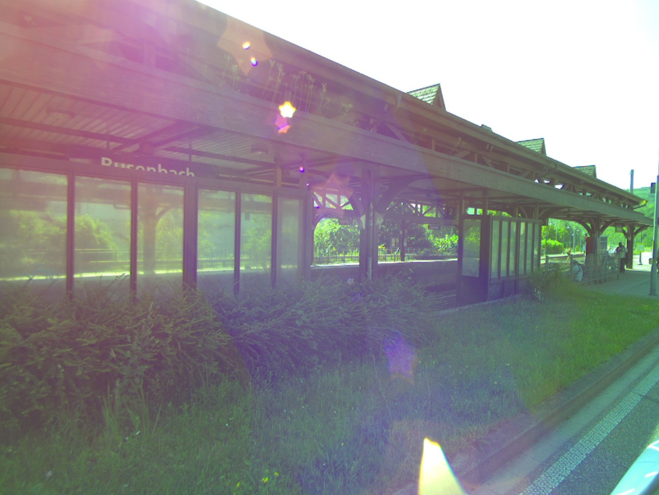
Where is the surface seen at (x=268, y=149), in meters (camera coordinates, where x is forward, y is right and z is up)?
(6.10, -0.90, 1.41)

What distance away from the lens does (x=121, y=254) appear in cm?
440

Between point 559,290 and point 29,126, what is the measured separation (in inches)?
473

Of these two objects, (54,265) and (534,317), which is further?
(54,265)

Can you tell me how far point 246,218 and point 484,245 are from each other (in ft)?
23.9

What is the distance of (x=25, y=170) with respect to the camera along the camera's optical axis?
12.5ft

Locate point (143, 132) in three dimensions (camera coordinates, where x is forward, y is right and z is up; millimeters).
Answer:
(5329, -2419, 1438)

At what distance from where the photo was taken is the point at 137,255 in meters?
4.46

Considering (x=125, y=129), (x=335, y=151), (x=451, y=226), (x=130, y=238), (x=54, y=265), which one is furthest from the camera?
(x=451, y=226)

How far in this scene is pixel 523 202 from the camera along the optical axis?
14356 mm

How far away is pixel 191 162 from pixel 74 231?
242 cm

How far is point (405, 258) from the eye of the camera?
33.0 metres

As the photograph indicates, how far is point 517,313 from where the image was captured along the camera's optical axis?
828cm

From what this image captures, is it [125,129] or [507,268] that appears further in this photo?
[507,268]

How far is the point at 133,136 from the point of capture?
5521 millimetres

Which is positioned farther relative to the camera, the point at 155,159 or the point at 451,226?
the point at 451,226

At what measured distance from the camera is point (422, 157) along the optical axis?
7.30m

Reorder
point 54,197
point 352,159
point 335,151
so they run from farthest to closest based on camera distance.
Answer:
point 352,159, point 335,151, point 54,197

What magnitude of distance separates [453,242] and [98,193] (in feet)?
133

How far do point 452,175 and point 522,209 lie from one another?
353 inches

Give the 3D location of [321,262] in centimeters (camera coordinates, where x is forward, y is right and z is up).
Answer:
(2804, -49, -101)

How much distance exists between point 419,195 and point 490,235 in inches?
118

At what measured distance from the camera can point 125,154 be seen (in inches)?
219
